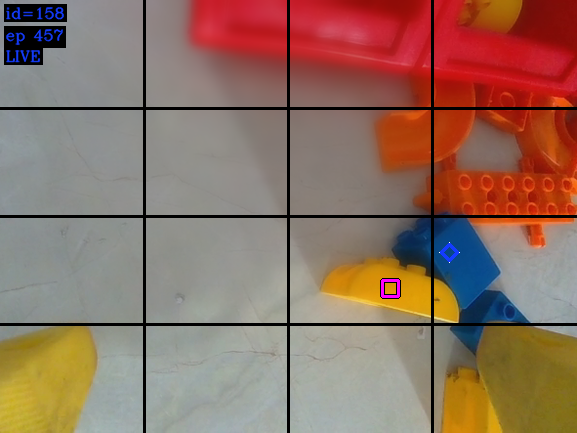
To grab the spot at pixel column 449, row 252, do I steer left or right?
Right

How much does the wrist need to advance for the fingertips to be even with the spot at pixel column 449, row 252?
9.6 cm

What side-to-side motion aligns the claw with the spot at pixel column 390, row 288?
5.0 cm right

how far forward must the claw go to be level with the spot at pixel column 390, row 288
7.7 cm

